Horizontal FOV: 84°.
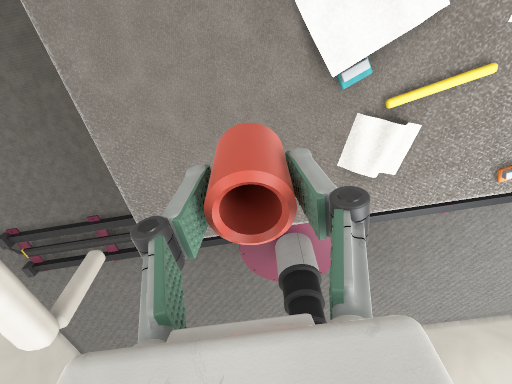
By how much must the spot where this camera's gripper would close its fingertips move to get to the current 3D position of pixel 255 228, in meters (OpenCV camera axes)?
(0.003, 0.023, -0.012)

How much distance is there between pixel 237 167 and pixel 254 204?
43mm

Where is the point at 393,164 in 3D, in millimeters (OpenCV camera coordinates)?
(230, -46, 472)

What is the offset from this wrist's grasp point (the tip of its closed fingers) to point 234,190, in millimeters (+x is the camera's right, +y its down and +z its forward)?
(-10, 3, 12)

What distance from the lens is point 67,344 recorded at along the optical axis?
79.62 inches

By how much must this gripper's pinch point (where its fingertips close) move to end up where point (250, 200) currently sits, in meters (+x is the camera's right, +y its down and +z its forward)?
(0.000, 0.009, 0.009)

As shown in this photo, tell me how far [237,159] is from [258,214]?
0.037m

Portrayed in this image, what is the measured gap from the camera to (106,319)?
191.0cm

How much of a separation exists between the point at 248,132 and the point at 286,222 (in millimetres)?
57

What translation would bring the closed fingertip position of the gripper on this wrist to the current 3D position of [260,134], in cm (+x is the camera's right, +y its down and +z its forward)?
(0.5, -2.8, 0.0)

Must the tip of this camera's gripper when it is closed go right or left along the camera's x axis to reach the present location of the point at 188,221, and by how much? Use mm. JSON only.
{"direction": "left", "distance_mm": 28}

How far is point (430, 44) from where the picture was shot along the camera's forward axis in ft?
1.233

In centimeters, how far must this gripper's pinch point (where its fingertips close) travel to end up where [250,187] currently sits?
2.1

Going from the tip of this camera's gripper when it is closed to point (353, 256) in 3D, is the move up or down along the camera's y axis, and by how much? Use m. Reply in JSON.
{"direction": "down", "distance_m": 0.026}

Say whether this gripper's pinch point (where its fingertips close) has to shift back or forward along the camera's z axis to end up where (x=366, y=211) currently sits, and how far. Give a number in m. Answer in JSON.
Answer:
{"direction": "back", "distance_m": 0.049}

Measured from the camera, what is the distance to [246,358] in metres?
0.055

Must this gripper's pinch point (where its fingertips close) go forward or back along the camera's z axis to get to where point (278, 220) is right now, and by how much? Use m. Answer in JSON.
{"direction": "back", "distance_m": 0.020}

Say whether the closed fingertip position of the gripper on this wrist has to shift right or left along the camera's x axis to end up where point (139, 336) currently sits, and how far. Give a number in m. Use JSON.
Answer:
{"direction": "left", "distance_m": 0.033}

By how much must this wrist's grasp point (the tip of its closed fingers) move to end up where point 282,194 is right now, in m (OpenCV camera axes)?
(0.015, 0.005, -0.032)

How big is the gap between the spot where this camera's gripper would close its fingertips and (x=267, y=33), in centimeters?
28.8
